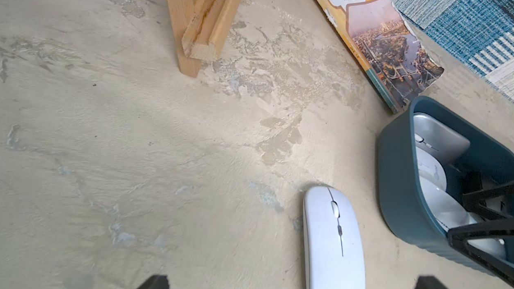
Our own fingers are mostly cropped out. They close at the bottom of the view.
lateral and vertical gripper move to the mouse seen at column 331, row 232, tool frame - Right: 3.0 centimetres, down: 8.7 centimetres.
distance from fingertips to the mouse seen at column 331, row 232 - 14.3 centimetres.
